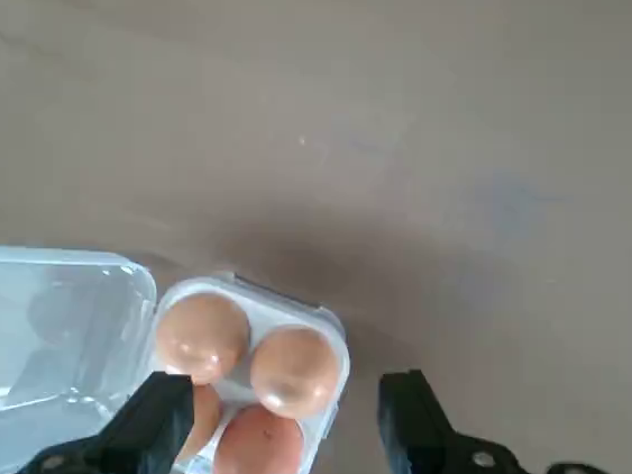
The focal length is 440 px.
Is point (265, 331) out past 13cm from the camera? yes
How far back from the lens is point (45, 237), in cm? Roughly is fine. ~26cm
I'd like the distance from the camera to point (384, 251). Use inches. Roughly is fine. ~10in
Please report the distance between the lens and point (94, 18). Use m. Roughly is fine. ~0.24m
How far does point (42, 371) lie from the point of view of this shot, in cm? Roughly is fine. ~21cm
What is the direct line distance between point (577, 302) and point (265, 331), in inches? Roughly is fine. ~7in
